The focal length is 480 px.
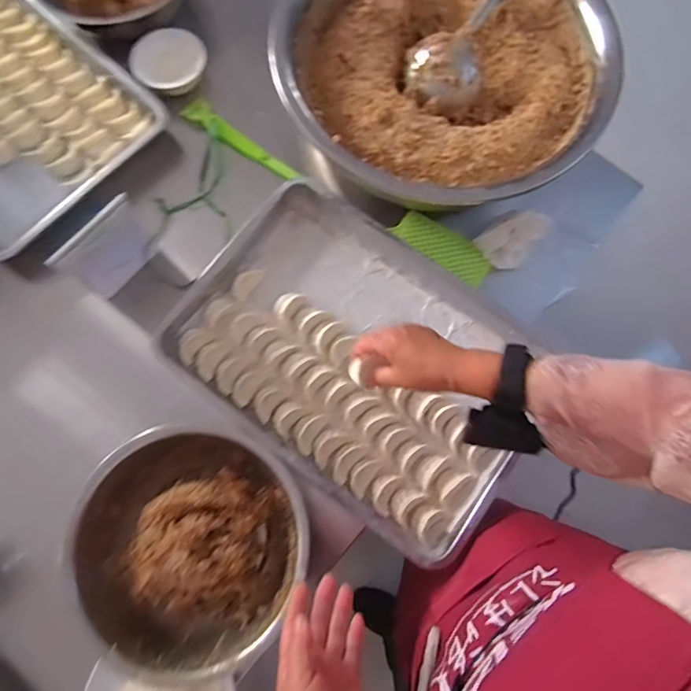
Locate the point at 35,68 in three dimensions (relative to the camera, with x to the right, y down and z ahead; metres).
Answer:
(-0.507, -0.453, 0.783)

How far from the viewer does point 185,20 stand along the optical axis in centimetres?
93.8

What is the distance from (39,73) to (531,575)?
100.0 centimetres

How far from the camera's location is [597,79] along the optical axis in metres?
0.69

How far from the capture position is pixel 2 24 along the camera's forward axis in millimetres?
805

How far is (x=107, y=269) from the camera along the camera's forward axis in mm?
733

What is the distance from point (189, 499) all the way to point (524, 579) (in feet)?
1.24

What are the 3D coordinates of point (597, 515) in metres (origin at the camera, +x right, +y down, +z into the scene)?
(0.567, 0.383, 1.076)

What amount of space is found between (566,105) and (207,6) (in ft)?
2.31

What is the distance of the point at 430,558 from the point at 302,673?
269 mm

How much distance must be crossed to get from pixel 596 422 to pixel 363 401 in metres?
0.33

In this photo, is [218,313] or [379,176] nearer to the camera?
[379,176]

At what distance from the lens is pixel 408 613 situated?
0.82 metres

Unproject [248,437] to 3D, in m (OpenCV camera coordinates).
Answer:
(-0.122, 0.115, 0.601)

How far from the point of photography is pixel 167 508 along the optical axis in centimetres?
57.4

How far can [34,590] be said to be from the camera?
645 mm

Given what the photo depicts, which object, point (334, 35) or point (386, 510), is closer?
point (386, 510)

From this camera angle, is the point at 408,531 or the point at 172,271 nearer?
the point at 408,531

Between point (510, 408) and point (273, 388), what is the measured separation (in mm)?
344

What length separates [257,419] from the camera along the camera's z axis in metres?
0.66

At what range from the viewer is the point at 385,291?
72.8 cm
